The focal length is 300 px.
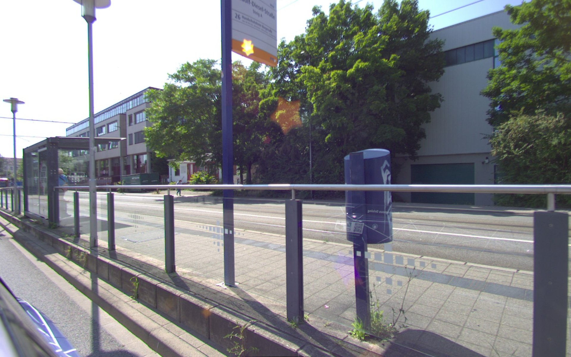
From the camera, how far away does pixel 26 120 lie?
2795cm

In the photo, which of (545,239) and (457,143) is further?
(457,143)

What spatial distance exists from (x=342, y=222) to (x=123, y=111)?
6853cm

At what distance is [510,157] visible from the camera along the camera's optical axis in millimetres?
13749

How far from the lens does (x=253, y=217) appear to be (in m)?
9.53

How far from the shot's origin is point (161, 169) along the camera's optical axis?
152ft

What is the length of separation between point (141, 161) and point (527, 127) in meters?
56.0

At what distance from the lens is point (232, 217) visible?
9.73m

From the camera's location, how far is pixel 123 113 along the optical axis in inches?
2531

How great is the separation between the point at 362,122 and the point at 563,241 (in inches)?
593

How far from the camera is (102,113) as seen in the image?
230 feet

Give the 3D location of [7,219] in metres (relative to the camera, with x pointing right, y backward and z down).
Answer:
(-10.67, -11.57, 1.57)

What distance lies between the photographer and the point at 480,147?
1855 cm

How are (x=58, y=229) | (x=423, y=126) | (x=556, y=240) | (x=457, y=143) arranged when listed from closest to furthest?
(x=556, y=240) → (x=58, y=229) → (x=457, y=143) → (x=423, y=126)

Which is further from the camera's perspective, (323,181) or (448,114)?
(448,114)

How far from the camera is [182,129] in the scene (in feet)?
97.0

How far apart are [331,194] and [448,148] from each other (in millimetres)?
8501

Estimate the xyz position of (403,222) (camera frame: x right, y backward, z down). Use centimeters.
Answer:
(314, -763, 114)

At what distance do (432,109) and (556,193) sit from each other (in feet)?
66.0

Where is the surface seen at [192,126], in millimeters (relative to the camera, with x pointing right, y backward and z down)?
(-8989, -29984, -5010)

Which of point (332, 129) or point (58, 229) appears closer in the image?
point (58, 229)

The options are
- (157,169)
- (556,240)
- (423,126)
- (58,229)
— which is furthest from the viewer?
(157,169)

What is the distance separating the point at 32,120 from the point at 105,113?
4537 cm
